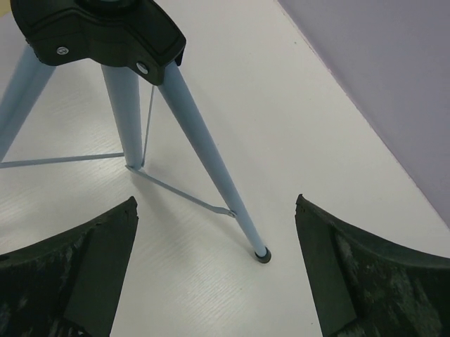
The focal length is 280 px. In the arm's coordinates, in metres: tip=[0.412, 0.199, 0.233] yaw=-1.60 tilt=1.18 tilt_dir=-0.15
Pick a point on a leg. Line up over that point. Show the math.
Leg: pixel (174, 89)
Going straight down, the gripper lands at: (175, 233)
Error right in the image: about -0.027 m
Error up in the image: about 0.045 m
Image right, in the arm's axes = (cos(yaw), sin(yaw)) = (cos(-1.60), sin(-1.60)) = (-0.029, -1.000)
Image up, in the arm's axes = (-sin(yaw), cos(yaw)) = (1.000, -0.029)
Move = error right * image right + error up * image up = -0.027 * (-0.029, -1.000) + 0.045 * (1.000, -0.029) = (0.046, 0.026) m
Goal = tip + move = (0.412, 0.199) + (0.046, 0.026) = (0.458, 0.225) m
Length of the move = sqrt(0.046^2 + 0.026^2) = 0.053 m
Lined up before moving (within 0.02 m)? 0.053 >= 0.02, so no
